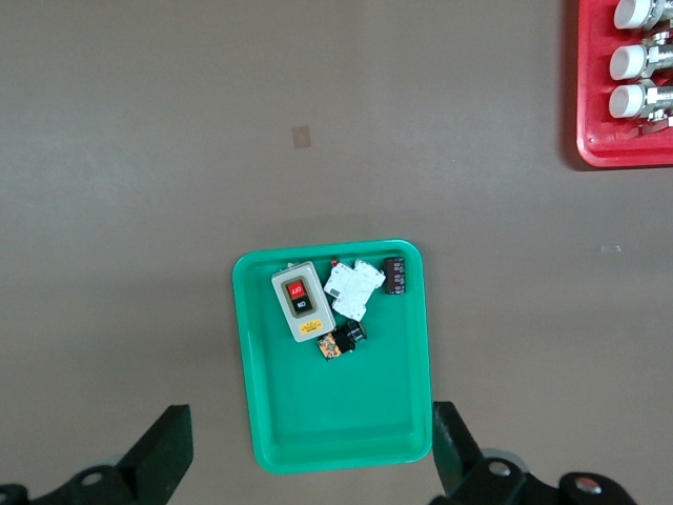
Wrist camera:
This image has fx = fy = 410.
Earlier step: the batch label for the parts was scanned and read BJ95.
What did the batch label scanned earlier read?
The batch label read BJ95.
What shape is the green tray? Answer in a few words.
Rectangular with rounded corners
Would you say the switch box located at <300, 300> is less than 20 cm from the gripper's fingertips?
no
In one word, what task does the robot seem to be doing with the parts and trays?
Sorting
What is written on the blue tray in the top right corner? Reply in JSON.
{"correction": "The tray in the top right corner is red, not blue, and no writing is visible on it."}
